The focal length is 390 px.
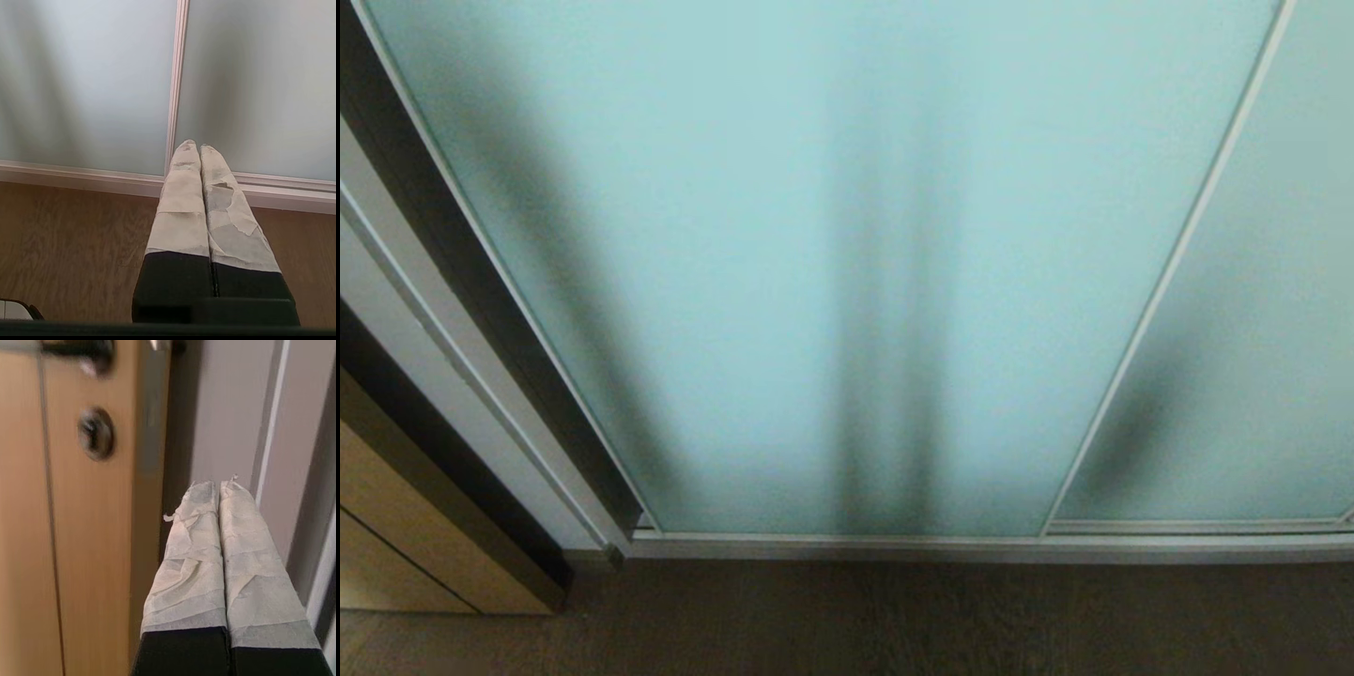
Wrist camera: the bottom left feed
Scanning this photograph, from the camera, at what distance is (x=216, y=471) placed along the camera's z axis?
1.430ft

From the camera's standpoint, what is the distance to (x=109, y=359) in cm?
36.5

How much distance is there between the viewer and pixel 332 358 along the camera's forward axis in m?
0.34

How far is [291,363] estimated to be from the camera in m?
0.35
